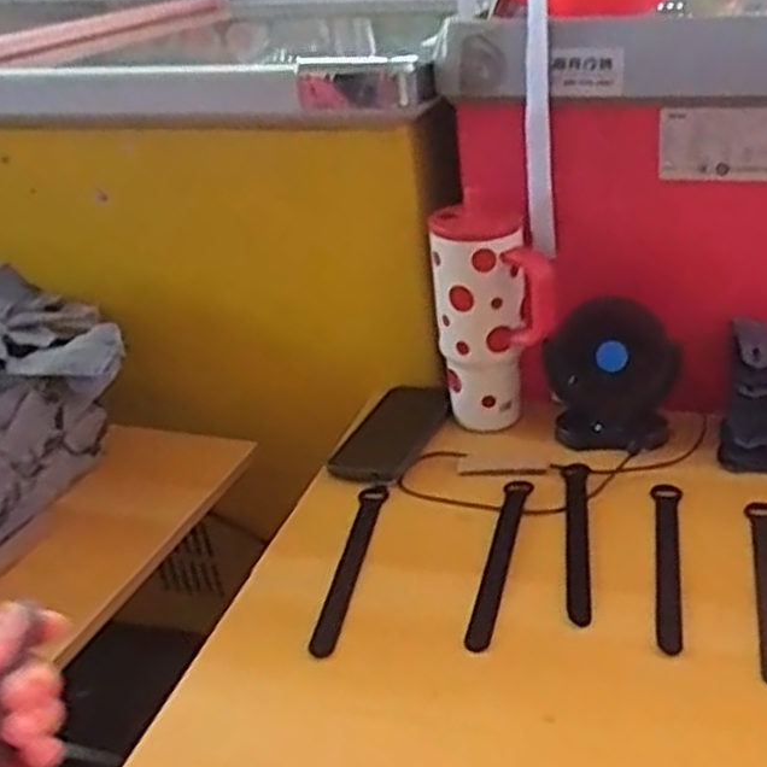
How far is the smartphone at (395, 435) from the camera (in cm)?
85.7
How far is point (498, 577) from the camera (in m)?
0.697
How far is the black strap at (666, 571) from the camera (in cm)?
69.0
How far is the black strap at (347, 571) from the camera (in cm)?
70.3
